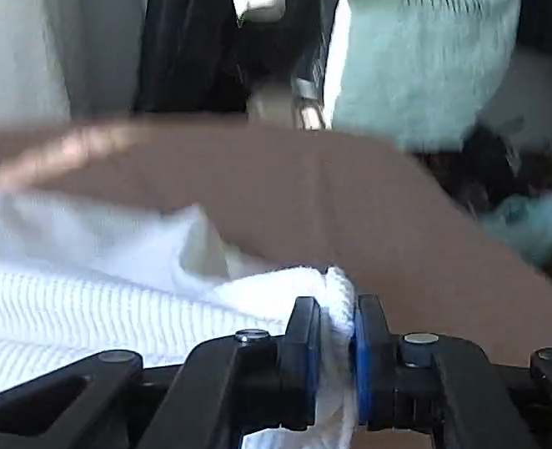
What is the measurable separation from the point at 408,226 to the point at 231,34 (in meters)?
0.625

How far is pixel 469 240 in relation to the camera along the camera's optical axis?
640mm

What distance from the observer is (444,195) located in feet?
2.427

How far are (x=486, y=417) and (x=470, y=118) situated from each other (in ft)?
4.039

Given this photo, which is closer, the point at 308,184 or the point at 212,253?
the point at 212,253

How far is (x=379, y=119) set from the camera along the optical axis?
117.8 centimetres

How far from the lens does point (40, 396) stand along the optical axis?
3.28 inches

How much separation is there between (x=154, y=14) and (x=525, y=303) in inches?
32.87

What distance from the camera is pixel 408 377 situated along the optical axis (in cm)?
9.6

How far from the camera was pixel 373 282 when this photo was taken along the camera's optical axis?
1.833 feet

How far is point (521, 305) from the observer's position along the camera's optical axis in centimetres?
53.5

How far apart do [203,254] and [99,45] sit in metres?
0.825

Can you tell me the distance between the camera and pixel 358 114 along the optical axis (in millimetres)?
1173

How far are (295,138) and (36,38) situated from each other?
0.482 metres

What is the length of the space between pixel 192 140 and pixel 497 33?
70.7cm

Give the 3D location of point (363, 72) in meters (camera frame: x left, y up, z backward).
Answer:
(-0.161, 0.284, -1.137)

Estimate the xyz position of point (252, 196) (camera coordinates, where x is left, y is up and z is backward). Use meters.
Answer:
(0.026, 0.031, -0.691)

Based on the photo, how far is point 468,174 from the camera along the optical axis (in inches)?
56.49

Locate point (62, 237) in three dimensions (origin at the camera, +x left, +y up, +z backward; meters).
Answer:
(0.179, -0.013, -0.501)
